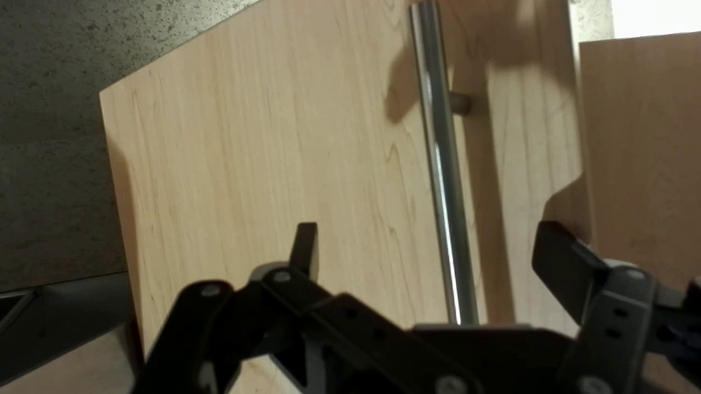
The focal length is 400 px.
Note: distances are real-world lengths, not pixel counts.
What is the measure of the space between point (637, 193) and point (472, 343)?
51.1 cm

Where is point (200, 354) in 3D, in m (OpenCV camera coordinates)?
(-0.032, 0.033, 0.085)

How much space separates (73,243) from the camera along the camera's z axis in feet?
2.212

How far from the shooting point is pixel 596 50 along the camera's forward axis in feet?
1.566

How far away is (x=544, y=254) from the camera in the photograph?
0.502 ft

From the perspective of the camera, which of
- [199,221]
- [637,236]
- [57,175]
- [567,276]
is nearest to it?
[567,276]

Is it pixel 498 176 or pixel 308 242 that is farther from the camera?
pixel 498 176

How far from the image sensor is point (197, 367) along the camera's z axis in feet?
0.267

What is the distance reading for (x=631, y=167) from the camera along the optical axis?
1.600 feet

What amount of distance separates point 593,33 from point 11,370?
3.798 feet

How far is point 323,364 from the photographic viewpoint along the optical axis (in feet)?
0.323

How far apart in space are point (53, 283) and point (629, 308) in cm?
81.8

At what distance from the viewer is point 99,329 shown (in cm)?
69.1

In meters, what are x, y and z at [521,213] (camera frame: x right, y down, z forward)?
(0.071, 0.007, 0.170)

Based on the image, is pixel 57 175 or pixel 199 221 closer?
pixel 199 221

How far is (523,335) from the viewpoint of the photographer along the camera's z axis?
0.095 meters

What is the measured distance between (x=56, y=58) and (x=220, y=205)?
569 millimetres
